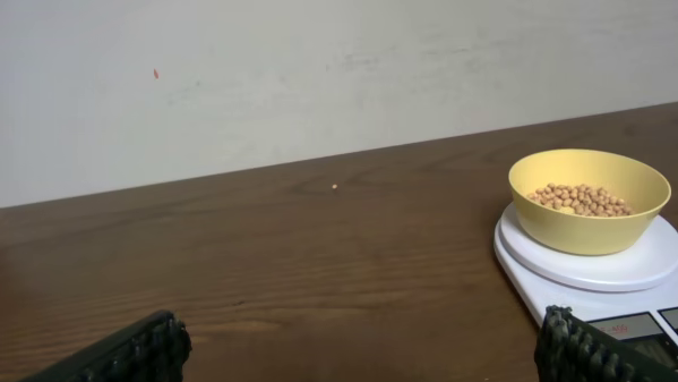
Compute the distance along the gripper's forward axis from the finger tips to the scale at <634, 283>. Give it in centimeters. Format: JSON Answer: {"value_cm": 15.0}
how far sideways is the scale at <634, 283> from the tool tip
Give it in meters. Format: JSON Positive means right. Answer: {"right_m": 0.203}
